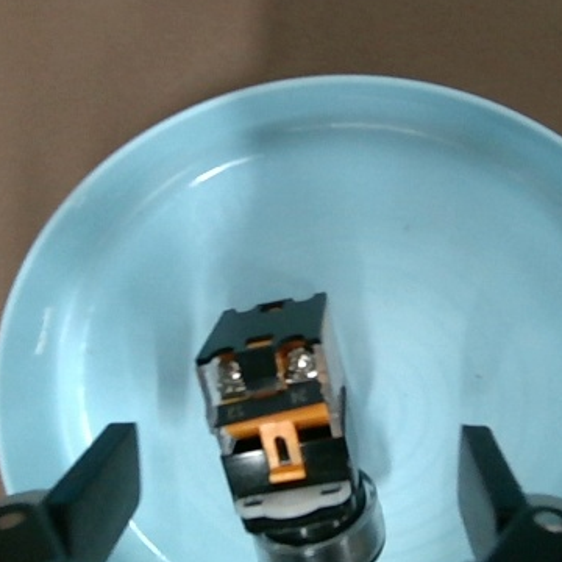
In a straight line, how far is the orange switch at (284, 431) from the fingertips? It's 0.034 meters.
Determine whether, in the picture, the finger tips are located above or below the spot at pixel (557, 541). The finger tips appear above the spot at pixel (557, 541) in the picture.
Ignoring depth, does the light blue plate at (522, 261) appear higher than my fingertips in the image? Yes.
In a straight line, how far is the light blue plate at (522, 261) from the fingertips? It's 0.081 meters.
